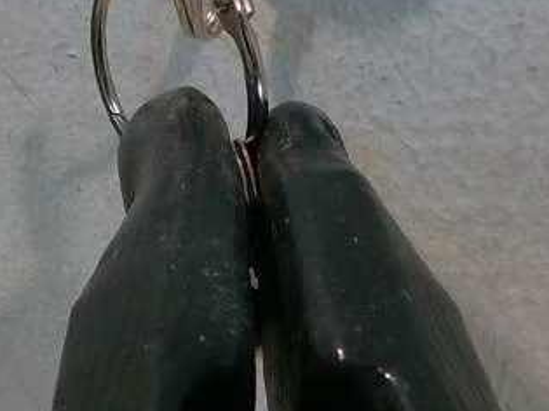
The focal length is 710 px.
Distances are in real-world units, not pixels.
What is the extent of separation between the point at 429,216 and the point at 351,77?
2.5 centimetres

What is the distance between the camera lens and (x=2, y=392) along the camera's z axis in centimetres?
19.3

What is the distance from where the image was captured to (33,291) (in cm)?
17.1

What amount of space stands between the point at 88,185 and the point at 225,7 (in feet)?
0.19

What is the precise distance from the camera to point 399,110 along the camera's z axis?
107mm

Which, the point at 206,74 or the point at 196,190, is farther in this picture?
the point at 206,74

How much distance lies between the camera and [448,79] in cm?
10.4

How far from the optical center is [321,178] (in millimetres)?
97

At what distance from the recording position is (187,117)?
0.11 m

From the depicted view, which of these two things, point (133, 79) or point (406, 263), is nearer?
point (406, 263)

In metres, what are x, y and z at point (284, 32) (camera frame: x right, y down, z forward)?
(0.002, -0.027, 0.109)

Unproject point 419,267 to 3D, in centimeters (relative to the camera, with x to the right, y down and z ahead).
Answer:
(1.6, 0.7, 8.5)

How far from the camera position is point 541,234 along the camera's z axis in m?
0.11

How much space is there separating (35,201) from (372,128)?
0.278 ft

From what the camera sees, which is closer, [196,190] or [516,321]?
[196,190]

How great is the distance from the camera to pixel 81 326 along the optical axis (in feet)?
0.20

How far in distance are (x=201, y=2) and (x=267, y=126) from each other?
24 mm
